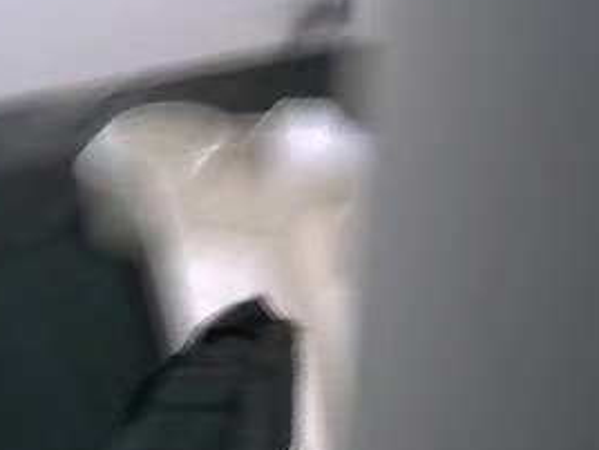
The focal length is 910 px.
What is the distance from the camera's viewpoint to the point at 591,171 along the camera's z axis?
5.3 centimetres

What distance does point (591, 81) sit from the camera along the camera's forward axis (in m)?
0.05

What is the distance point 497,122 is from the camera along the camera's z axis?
0.06 m

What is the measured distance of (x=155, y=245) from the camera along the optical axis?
406 mm

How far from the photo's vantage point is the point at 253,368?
84mm

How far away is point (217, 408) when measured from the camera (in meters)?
0.08

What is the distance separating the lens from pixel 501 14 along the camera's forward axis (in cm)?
5.7

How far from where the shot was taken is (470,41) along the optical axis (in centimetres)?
5.9

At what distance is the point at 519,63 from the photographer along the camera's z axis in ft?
0.18
